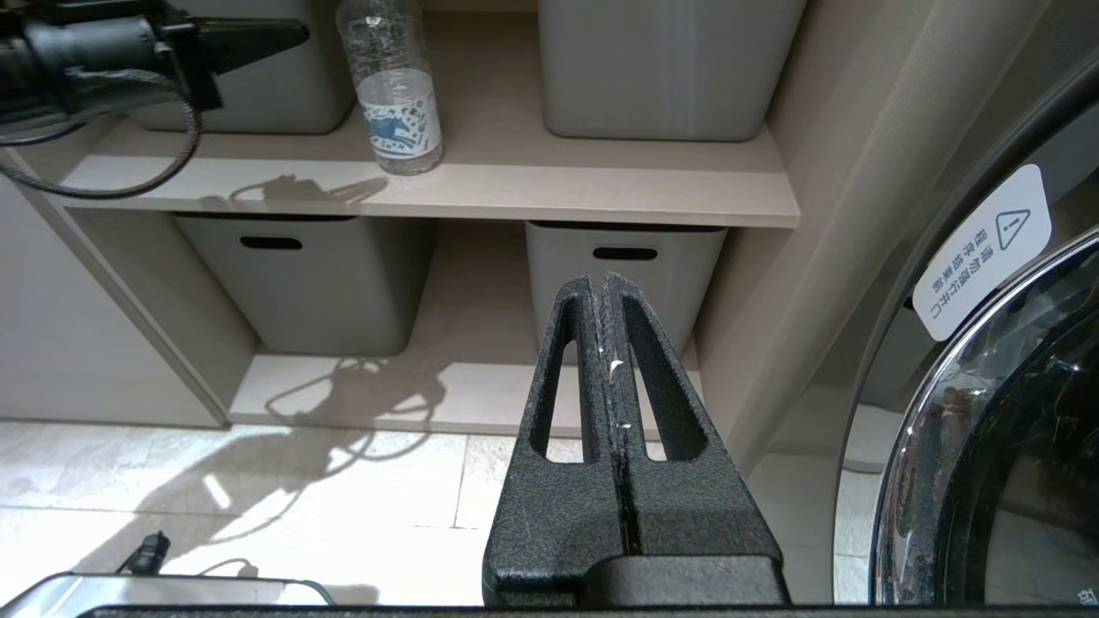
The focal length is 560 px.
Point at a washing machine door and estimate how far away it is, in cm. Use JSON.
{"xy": [988, 445], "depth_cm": 31.8}
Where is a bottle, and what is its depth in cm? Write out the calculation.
Position in the image: (391, 85)
Opposite edges: (355, 92), (432, 78)
Apparent size = sqrt((432 - 355)^2 + (92 - 78)^2) = 78 px
Real size: about 7.0 cm
Depth = focal length * real size / apparent size = 560 * 7.0 / 78 = 50.3 cm
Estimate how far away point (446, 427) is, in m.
0.86
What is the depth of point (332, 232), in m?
0.70
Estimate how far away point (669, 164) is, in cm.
58.1
